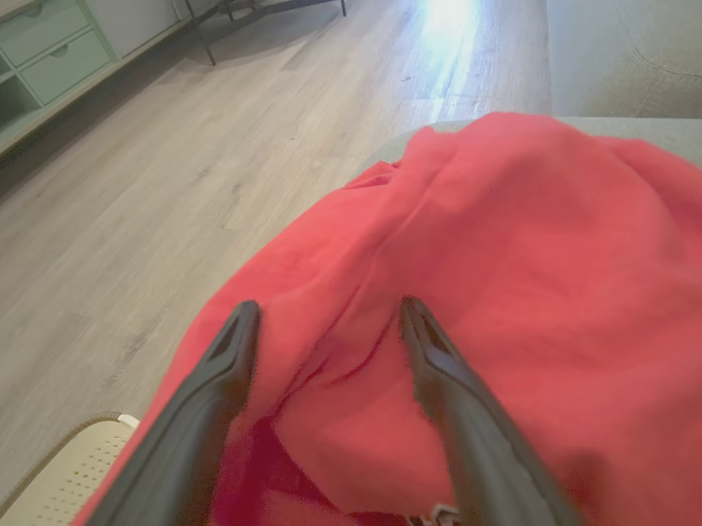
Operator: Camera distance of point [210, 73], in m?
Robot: I'd say 1.694 m.
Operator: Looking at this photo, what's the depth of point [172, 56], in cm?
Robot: The depth is 204.4 cm.
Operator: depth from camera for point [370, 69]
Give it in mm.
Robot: Around 1348 mm.
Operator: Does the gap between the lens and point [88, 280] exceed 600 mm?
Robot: Yes.
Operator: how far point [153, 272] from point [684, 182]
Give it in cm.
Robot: approx 93.0 cm
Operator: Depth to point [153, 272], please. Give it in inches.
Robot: It's about 33.0 in away.
